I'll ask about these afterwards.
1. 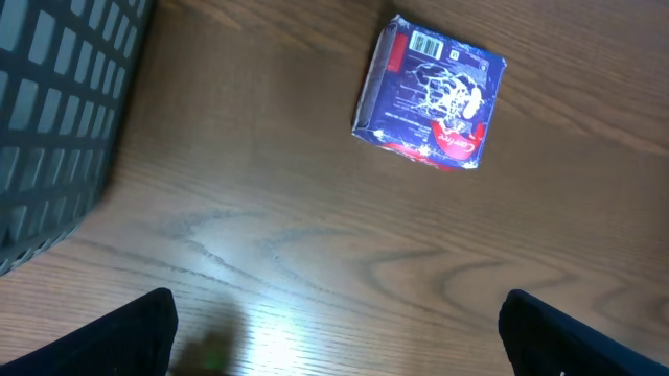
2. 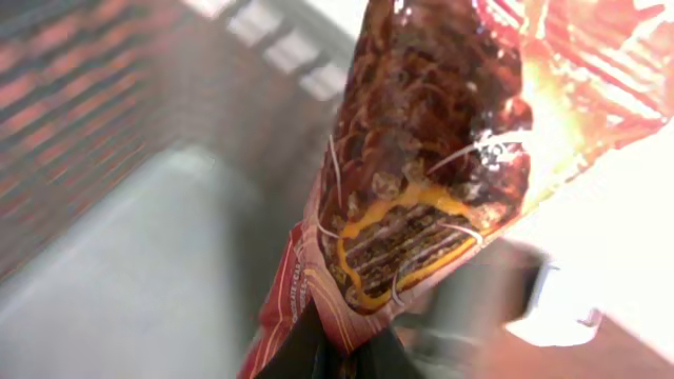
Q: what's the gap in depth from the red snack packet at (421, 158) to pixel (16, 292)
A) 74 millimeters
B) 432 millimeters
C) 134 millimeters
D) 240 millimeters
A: D
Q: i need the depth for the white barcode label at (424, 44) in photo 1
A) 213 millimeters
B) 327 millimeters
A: B
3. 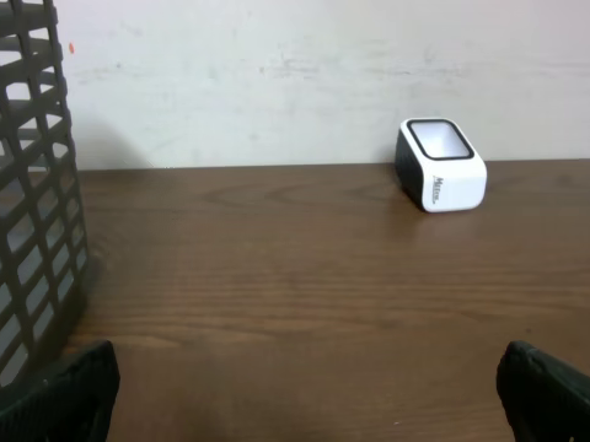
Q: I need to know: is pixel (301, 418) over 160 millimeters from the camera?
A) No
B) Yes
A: B
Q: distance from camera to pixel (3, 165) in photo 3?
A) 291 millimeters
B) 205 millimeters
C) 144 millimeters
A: B
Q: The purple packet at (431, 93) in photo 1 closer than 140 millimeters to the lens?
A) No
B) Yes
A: A
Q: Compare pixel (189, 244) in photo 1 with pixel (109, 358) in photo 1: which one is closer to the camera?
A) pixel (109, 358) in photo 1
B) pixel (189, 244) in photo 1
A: A
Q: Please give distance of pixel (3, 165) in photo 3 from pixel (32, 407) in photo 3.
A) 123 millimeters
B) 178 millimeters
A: B
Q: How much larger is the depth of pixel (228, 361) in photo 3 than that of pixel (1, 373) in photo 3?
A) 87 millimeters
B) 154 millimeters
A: A
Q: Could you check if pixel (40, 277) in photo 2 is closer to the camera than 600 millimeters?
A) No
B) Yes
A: B
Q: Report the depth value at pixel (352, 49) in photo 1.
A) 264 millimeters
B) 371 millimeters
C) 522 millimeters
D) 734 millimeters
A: B
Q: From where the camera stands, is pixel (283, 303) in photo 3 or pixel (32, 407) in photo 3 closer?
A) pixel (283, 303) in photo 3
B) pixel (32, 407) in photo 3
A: B
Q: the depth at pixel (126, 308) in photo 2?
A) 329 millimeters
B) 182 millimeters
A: A
